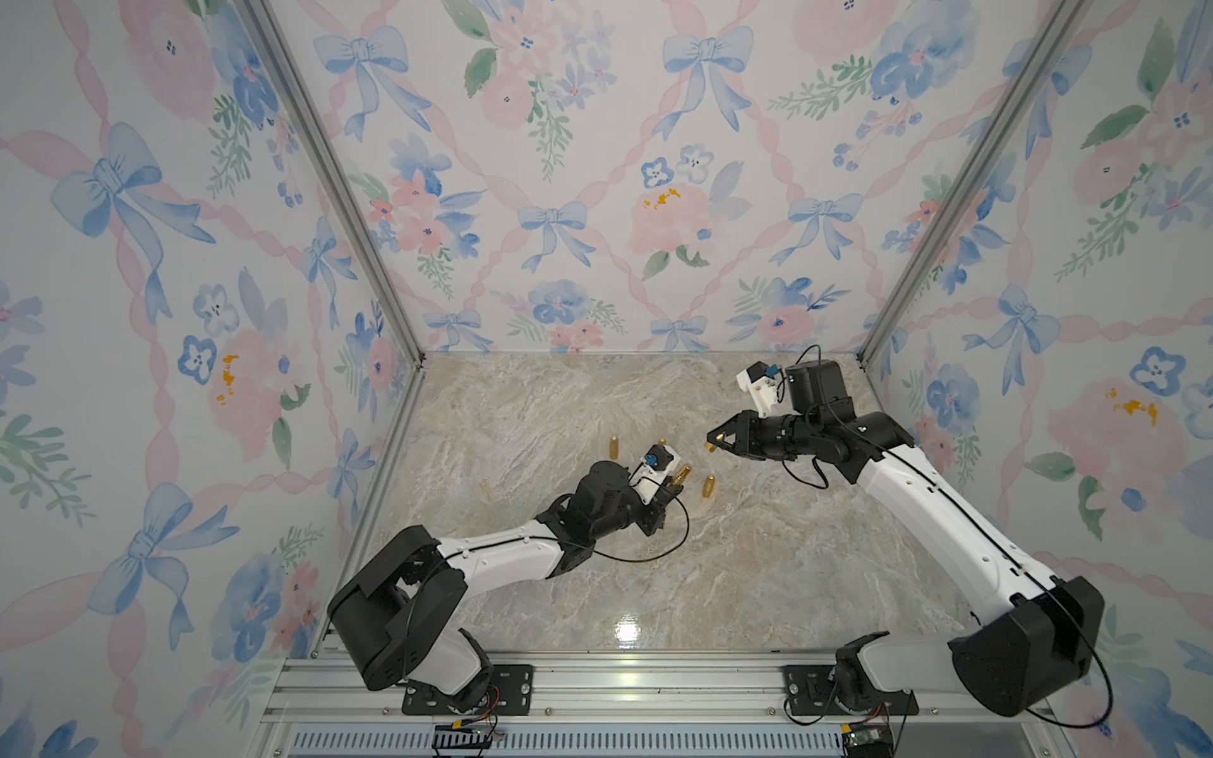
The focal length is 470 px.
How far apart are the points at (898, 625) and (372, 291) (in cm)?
125.0
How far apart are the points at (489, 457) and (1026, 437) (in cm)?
99.6
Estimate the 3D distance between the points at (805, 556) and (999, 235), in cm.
68.3
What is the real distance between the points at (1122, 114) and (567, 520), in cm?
95.7
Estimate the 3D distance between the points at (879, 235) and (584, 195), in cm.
63.6
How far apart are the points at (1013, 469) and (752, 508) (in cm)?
44.3
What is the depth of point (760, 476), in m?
1.013
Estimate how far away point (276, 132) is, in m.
0.770
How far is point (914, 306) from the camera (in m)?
1.096
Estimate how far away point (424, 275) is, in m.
1.086
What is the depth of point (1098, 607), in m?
0.410
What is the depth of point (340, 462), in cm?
93.8
